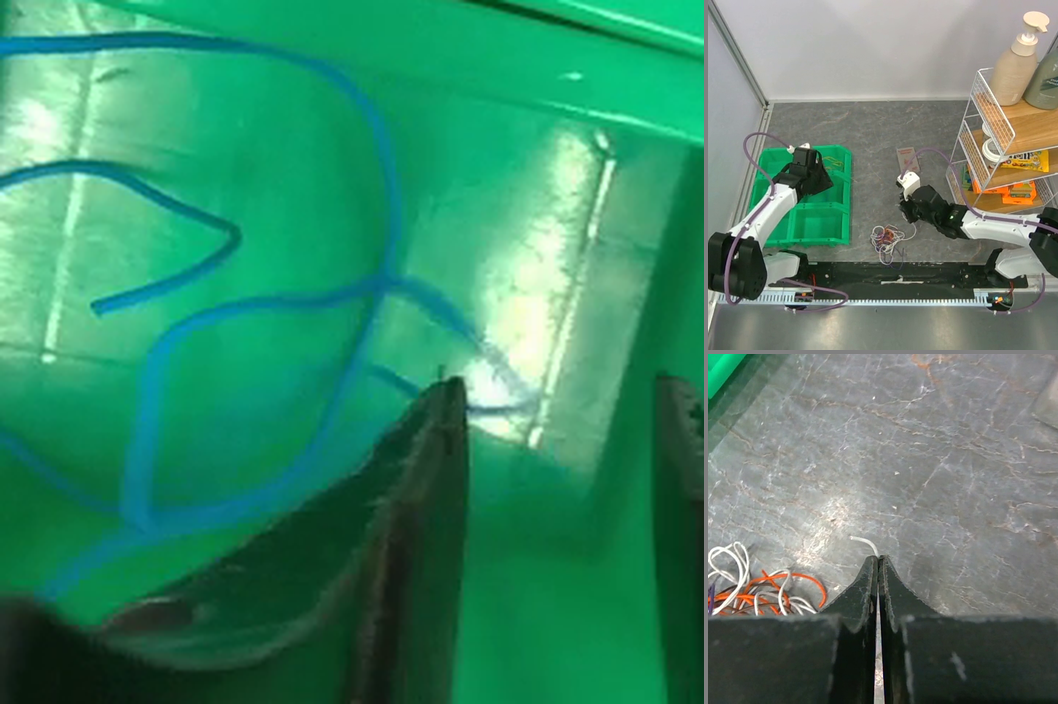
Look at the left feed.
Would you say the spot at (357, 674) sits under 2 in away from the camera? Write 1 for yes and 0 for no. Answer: 0
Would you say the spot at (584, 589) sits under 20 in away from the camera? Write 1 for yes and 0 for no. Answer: 1
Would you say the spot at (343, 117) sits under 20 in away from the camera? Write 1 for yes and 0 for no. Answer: 1
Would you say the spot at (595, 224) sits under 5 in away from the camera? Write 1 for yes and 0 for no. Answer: 0
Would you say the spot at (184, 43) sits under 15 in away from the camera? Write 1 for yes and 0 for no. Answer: 1
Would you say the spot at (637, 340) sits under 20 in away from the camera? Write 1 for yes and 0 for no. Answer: 1
